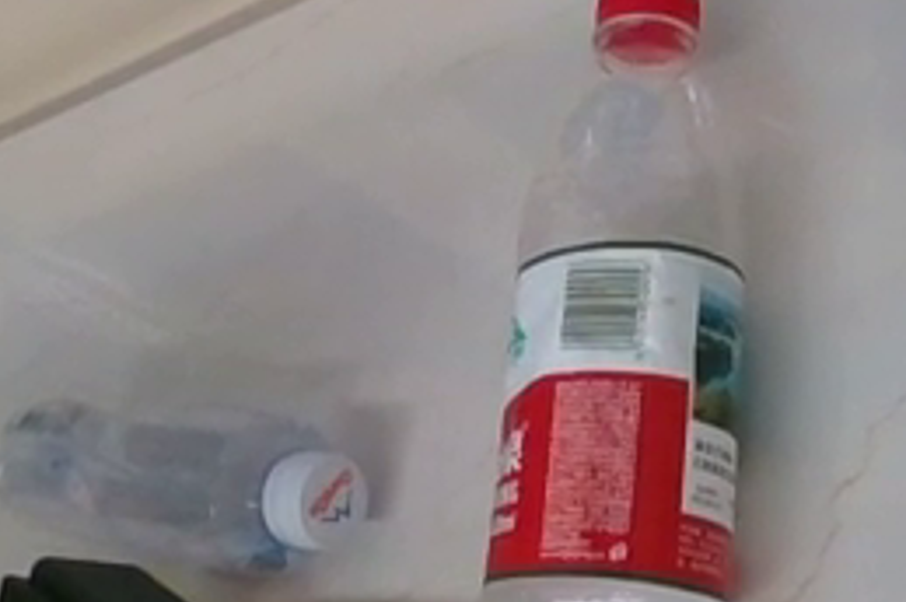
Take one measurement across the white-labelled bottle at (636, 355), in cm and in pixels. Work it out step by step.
True size ≈ 6.0 cm
Endpoints: (513, 351), (740, 359)
Apparent size = √((740 − 513)² + (359 − 351)²) = 227 px
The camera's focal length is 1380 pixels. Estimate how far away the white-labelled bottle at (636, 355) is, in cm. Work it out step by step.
Depth = focal length × true size / apparent size = 1380 × 6.0 / 227 = 36.5 cm
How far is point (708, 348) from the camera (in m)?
0.358
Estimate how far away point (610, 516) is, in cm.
33.9
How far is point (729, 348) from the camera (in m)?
0.363
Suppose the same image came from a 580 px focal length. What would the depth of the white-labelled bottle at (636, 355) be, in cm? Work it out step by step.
Depth = focal length × true size / apparent size = 580 × 6.0 / 227 = 15.3 cm
